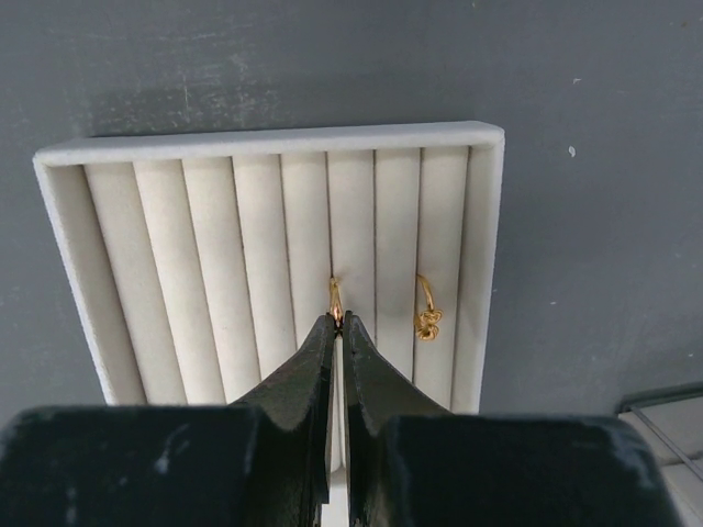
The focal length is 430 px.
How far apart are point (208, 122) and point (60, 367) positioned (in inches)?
4.62

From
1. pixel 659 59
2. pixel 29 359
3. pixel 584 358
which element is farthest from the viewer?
pixel 584 358

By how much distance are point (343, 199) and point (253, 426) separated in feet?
0.376

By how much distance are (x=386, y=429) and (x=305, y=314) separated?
0.410 ft

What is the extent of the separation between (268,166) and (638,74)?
5.23 inches

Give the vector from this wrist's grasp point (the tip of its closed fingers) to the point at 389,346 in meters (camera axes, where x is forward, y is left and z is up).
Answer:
(0.017, -0.018, -0.010)

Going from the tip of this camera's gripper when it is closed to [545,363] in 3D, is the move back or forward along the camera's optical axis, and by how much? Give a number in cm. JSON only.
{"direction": "forward", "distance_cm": 4.6}

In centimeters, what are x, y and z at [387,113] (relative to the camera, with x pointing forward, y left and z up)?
(14.7, -1.2, 5.3)

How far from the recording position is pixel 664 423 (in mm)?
192

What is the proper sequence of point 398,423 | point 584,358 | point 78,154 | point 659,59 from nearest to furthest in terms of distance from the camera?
1. point 398,423
2. point 78,154
3. point 659,59
4. point 584,358

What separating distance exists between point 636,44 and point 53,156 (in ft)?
0.615

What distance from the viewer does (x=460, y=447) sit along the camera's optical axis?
3.2cm

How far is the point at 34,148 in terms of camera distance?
141 mm

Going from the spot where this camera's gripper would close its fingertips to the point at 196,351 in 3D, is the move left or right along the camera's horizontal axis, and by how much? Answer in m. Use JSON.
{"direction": "left", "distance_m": 0.054}

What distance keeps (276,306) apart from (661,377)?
0.188 meters

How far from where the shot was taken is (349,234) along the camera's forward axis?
14.7 cm

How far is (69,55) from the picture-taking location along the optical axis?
132mm

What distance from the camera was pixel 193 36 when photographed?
0.436 feet

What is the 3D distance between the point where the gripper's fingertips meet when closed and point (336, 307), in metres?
0.007

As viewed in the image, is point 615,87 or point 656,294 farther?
point 656,294

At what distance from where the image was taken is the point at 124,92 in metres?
0.137

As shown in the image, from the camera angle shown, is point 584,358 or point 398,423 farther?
point 584,358

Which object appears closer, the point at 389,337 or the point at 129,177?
the point at 129,177

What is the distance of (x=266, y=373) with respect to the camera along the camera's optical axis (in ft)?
0.543

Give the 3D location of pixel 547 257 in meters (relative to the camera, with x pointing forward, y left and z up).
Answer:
(0.174, -0.080, 0.004)

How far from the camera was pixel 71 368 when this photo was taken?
6.84 inches

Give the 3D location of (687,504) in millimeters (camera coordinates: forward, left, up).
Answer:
(161, -126, -89)
